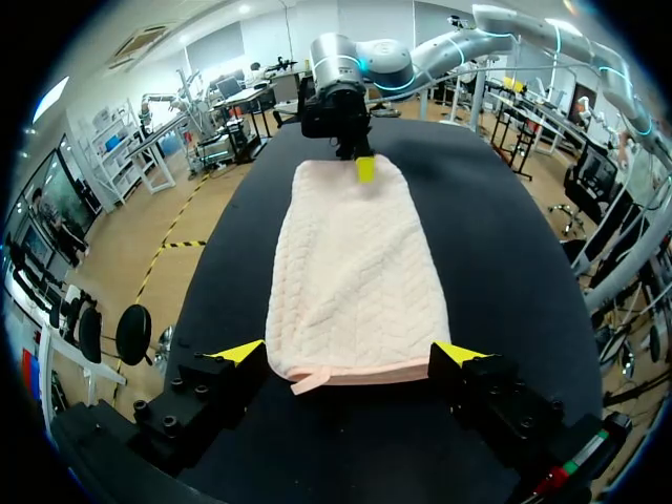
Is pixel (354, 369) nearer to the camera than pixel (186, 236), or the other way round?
pixel (354, 369)

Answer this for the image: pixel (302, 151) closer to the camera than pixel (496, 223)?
no

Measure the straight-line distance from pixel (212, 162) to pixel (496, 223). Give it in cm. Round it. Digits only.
250

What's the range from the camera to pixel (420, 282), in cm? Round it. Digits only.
23

